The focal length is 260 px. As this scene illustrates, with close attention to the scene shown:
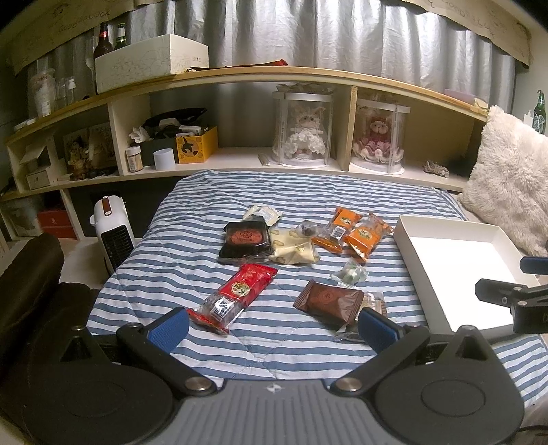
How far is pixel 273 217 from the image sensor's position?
0.480 m

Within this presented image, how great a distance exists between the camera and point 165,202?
1.831ft

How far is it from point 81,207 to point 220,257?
82.2cm

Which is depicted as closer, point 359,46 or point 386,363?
point 386,363

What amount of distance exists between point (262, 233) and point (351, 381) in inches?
14.49

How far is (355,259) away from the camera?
434mm

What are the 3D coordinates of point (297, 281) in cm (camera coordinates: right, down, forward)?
(3.6, 4.8, 38.5)

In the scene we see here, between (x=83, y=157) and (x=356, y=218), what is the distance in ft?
3.251

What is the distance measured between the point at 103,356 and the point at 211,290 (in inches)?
11.67

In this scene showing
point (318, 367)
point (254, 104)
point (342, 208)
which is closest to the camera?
point (318, 367)

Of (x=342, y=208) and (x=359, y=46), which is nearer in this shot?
(x=342, y=208)

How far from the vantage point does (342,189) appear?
614 millimetres

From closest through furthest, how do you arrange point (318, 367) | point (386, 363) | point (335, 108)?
1. point (386, 363)
2. point (318, 367)
3. point (335, 108)

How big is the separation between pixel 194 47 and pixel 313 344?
2.743ft

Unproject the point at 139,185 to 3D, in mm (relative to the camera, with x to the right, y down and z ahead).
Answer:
(-448, -214, 752)

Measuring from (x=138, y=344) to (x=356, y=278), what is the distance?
0.360 m

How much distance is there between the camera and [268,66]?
20.35 inches

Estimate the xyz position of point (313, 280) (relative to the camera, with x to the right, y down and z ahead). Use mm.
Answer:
(60, 46, 379)

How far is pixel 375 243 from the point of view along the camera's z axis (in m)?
0.447

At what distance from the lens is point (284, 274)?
394 millimetres

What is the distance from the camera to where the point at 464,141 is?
80.2 centimetres

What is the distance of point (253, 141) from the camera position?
921mm

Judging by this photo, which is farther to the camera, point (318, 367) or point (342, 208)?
point (342, 208)
